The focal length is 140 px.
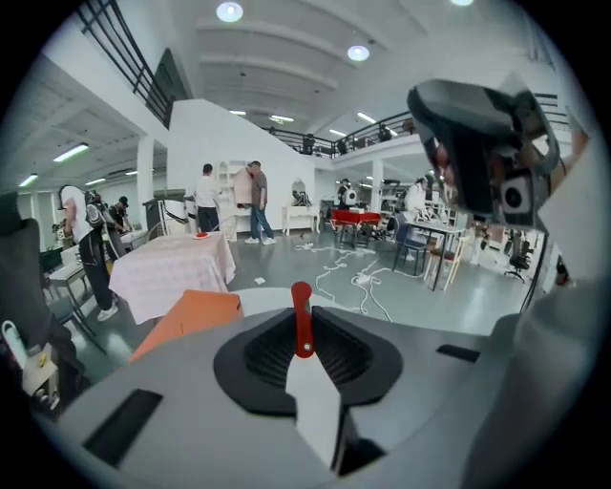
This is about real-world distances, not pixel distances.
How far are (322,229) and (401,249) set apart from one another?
262.2 centimetres

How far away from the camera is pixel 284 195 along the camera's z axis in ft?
12.293

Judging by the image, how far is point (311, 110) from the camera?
550.1 centimetres

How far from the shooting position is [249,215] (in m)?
3.195

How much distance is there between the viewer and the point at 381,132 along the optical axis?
12.822ft

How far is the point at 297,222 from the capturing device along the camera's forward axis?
154.74 inches

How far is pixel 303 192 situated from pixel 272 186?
821 millimetres

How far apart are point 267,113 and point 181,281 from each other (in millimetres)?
8230

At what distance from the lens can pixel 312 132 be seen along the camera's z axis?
658.1 centimetres

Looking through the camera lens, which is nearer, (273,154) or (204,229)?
(204,229)

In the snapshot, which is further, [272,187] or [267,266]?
[272,187]

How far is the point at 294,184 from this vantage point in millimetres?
3857

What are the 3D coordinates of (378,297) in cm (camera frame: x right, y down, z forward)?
(80.3, 60.7, 139.3)

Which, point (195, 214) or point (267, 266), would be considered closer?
point (267, 266)

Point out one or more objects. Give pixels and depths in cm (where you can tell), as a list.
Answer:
- orange box (190,314)
- knife (302,321)
- table (271,300): 38.3 cm

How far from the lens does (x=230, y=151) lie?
2.872 m

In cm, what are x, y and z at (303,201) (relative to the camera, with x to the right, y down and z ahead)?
(-1.9, -104.2, 374.6)

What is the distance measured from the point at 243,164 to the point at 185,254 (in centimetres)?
316.8
